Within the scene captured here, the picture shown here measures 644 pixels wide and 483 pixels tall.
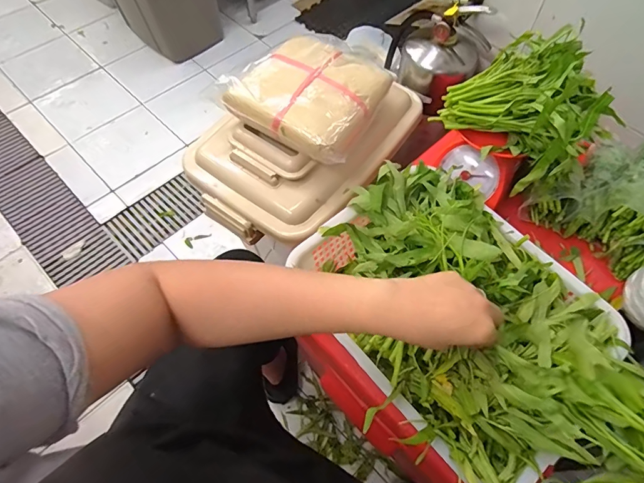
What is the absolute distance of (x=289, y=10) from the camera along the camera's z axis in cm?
199.9

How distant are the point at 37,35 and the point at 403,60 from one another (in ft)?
6.961

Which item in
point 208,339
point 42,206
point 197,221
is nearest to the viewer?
point 208,339

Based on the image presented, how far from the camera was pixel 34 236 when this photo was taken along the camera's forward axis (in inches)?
59.53

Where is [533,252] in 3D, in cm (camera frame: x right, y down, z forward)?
(30.5, 1.6, 54.0)

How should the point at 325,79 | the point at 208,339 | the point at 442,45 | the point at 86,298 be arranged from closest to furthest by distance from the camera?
the point at 86,298 → the point at 208,339 → the point at 325,79 → the point at 442,45

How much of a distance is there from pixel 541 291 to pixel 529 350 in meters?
0.087

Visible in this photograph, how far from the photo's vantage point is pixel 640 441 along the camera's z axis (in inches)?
10.21

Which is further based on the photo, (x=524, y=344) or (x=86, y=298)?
(x=524, y=344)

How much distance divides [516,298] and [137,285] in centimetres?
41.5

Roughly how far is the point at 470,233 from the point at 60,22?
8.013ft

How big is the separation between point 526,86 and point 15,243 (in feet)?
5.383

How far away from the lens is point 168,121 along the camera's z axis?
5.682ft

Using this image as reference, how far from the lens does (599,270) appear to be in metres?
0.642

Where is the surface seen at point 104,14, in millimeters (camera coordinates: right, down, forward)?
(-1035, -1097, 2024)

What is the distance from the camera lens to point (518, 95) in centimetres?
54.7

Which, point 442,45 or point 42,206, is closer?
point 442,45

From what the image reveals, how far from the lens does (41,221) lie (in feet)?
5.029

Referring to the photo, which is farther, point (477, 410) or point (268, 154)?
point (268, 154)

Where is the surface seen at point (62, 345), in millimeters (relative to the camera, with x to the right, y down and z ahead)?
(-169, 69, 280)

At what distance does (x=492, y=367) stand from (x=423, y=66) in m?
0.688

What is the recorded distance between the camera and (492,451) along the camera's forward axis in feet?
1.459

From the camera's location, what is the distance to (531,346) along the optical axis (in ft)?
1.557
